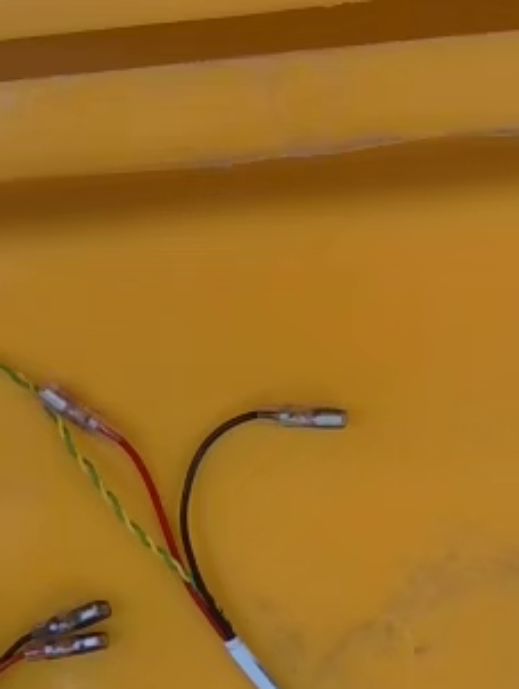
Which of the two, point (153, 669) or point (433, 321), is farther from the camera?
point (153, 669)

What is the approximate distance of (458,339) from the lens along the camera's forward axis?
22.1 cm

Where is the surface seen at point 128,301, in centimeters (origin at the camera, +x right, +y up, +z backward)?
(-3.1, 1.0, -22.3)

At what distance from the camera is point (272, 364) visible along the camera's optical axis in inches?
8.85

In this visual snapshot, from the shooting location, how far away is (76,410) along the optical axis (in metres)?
0.23

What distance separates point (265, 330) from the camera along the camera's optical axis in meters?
0.22

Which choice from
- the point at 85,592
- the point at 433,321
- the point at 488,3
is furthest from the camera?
the point at 85,592

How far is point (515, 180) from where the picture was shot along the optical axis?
8.36 inches

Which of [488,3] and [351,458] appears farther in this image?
[351,458]

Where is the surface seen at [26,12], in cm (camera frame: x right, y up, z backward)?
(-3.6, 5.2, -14.9)

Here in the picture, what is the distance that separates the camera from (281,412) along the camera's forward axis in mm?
227

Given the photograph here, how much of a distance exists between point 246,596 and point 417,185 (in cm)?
11.6

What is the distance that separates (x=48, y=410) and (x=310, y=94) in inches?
4.61

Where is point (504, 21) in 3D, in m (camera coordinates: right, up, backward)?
(0.039, 0.051, -0.145)

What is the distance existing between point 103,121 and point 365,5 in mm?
45

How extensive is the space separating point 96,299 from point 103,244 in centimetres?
1.3

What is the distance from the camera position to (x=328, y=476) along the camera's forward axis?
0.23 m

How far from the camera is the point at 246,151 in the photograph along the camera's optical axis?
15.1 centimetres

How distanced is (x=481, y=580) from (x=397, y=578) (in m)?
0.02

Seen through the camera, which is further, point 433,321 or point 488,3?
point 433,321

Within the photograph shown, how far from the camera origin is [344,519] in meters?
0.23

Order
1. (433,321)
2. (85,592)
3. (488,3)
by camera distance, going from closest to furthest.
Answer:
(488,3) → (433,321) → (85,592)

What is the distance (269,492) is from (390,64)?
0.12m
